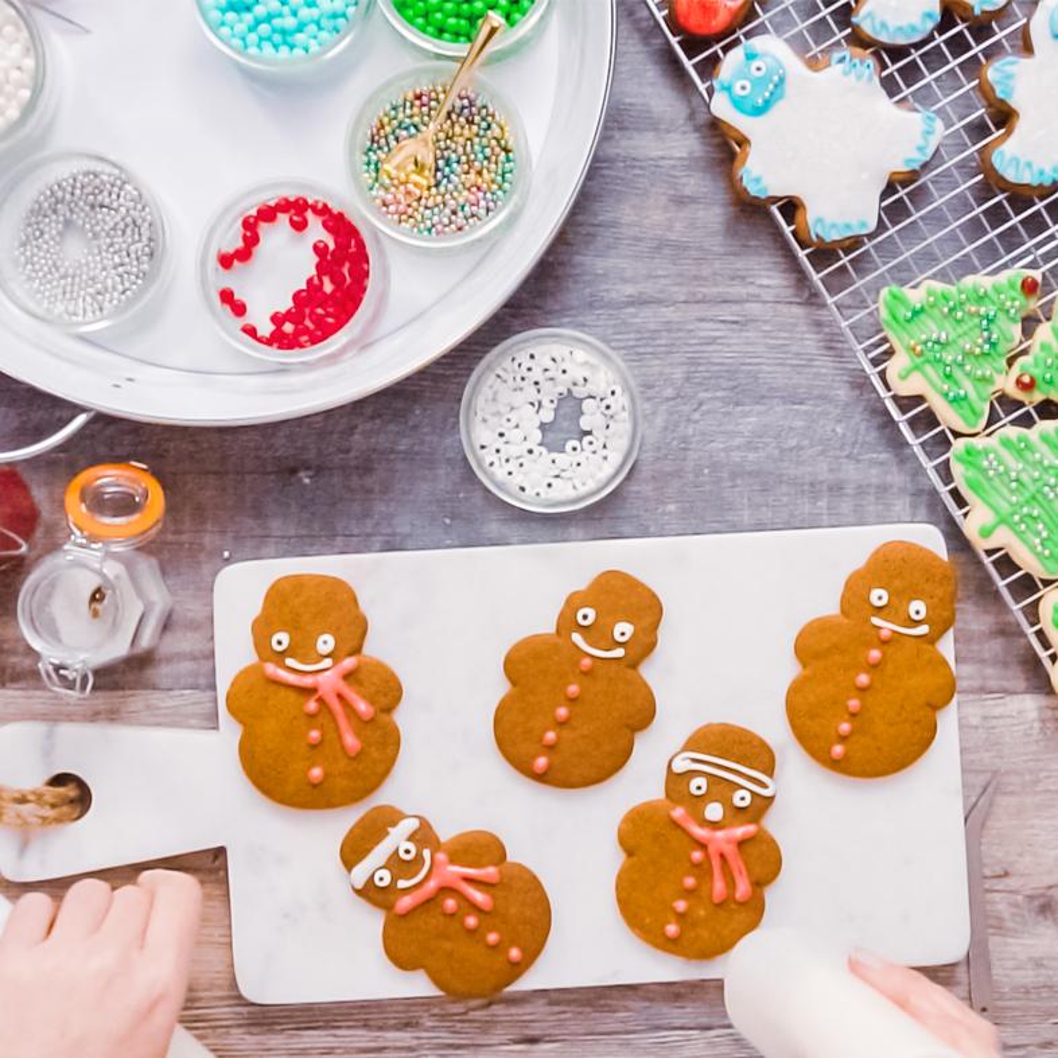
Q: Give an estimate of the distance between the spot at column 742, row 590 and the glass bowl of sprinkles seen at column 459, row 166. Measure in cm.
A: 20 cm or so.
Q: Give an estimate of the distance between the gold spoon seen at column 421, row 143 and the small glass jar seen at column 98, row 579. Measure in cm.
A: 21 cm or so.
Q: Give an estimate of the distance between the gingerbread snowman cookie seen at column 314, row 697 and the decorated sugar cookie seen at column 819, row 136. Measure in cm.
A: 29 cm or so.
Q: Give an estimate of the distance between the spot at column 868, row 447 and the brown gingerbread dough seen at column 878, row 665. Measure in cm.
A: 8 cm or so.
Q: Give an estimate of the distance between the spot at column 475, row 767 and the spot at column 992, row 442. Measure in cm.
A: 23 cm or so.
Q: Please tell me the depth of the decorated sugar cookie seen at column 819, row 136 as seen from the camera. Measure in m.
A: That's 0.77 m.
